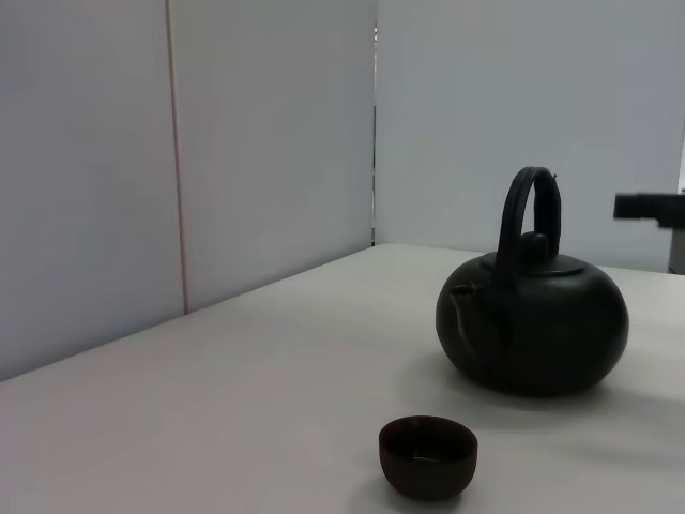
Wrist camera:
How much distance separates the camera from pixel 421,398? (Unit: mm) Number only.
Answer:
456
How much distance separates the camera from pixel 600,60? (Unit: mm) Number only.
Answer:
794
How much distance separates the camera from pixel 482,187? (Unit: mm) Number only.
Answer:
902
